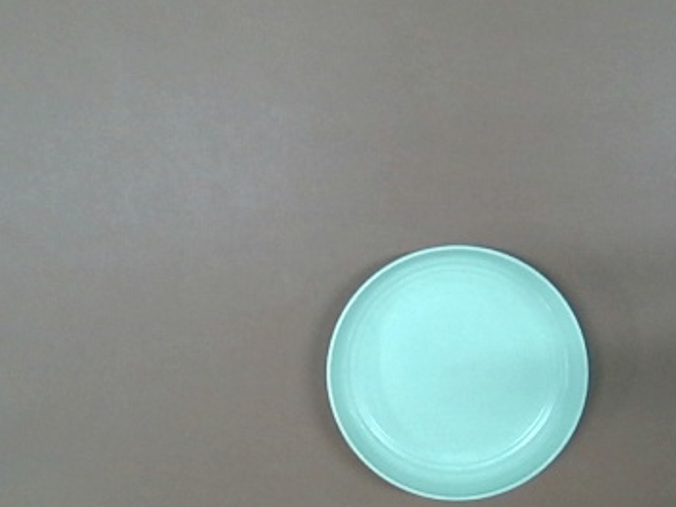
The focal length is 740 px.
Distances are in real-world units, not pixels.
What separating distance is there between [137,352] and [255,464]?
13.2 centimetres

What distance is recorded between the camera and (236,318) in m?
0.592

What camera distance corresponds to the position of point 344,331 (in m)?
0.569

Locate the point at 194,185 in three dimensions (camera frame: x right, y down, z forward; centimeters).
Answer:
(-11.1, -5.3, 58.7)

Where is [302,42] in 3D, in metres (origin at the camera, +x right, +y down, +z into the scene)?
(-0.026, -0.161, 0.573)

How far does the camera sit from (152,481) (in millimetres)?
608

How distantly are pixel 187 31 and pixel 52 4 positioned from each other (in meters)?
0.106

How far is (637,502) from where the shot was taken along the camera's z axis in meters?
0.575

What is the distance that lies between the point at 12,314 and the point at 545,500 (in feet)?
1.502

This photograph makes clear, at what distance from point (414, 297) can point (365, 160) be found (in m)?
0.113

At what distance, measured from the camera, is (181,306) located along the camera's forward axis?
59.5 centimetres

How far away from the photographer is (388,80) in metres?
0.569

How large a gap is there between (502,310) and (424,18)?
0.761ft

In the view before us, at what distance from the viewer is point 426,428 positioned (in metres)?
0.579

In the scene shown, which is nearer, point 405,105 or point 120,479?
point 405,105

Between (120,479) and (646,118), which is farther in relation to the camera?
(120,479)

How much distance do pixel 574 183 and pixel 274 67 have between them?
24.8 centimetres

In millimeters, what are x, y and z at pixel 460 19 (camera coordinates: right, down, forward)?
(93, -177, 562)

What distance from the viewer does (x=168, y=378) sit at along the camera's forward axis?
0.600 m

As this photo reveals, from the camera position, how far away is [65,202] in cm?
59.7
